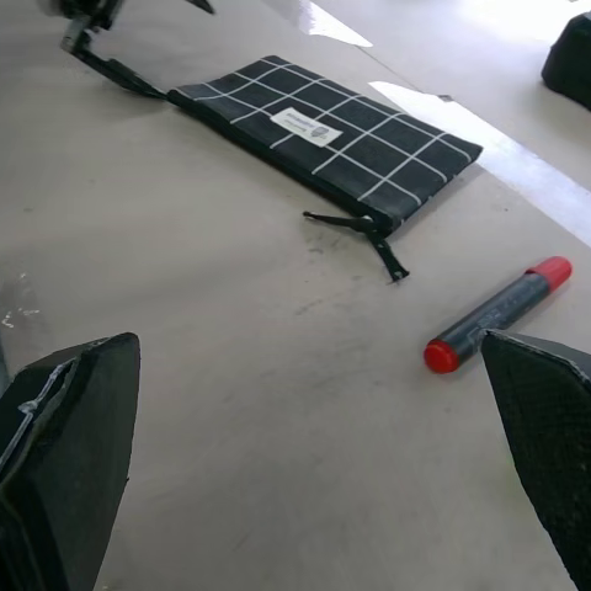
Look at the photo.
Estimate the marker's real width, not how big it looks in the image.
16 mm
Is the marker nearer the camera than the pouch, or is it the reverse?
the marker
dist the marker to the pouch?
180 mm
